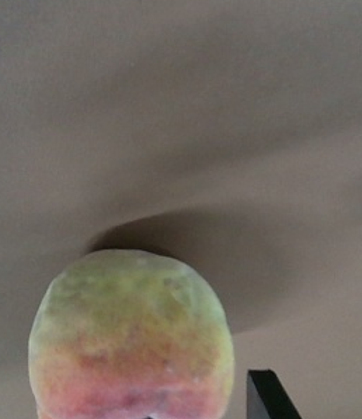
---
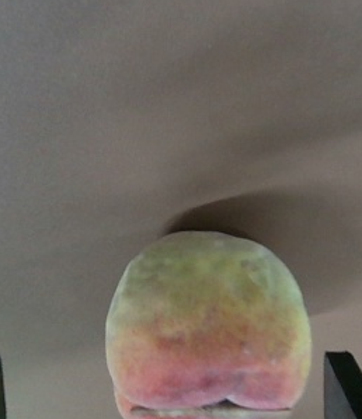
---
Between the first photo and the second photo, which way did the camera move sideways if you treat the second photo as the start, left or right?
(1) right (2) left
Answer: 1
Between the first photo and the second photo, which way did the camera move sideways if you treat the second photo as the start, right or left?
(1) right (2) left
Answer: 1
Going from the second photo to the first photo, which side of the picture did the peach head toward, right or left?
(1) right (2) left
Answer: 2
